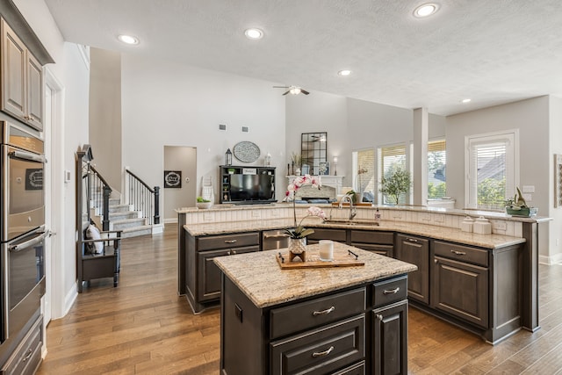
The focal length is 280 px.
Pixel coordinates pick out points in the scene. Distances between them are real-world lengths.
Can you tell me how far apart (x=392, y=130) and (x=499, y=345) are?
20.6 ft

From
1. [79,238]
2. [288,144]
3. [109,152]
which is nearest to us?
[79,238]

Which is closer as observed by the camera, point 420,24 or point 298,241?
point 298,241

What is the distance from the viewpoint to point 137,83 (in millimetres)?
7918

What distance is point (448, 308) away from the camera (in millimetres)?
2666

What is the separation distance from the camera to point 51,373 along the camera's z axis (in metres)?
1.99

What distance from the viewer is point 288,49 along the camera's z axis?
9.46ft

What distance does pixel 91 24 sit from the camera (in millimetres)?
2453

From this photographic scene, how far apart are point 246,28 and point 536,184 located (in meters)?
5.26

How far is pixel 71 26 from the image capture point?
2.53m

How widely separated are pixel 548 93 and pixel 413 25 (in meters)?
3.67

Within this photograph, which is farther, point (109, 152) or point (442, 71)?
point (109, 152)

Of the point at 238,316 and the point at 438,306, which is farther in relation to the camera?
the point at 438,306

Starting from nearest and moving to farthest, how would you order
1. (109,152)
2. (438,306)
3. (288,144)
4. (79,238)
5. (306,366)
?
(306,366)
(438,306)
(79,238)
(109,152)
(288,144)

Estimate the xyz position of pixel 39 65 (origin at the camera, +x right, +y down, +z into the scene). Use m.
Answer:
(-1.61, -0.81, 1.87)

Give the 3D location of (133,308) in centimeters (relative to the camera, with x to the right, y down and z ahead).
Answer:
(-159, 131, 303)

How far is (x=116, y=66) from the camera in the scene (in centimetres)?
772

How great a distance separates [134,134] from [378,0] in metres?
7.53

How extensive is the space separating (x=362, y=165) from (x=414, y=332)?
6.88 metres

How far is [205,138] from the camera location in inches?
348

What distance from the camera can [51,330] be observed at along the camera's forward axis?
2.54 metres

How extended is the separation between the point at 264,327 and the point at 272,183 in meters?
8.49

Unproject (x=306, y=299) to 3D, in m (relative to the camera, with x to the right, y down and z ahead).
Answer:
(0.13, 0.55, 1.39)
